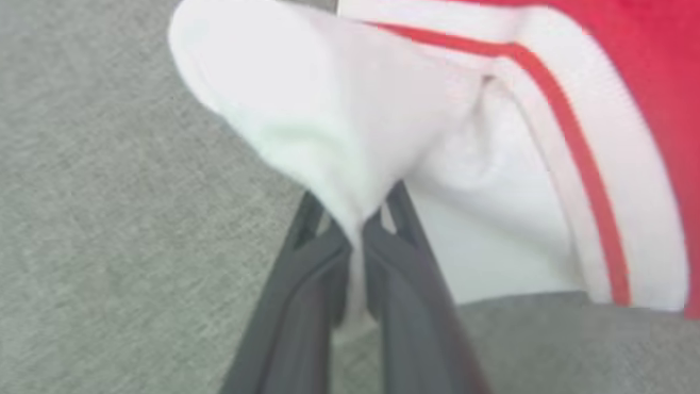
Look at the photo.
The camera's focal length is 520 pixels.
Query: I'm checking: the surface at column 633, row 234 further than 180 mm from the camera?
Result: No.
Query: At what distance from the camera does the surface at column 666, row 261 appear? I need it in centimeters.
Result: Approximately 10.5 cm.
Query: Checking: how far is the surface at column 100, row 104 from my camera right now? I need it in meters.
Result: It's about 0.163 m away.
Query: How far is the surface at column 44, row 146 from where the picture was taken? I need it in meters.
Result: The surface at column 44, row 146 sits about 0.161 m away.
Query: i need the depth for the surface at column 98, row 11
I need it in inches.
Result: Roughly 6.8 in from the viewpoint.
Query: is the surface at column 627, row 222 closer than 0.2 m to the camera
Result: Yes.
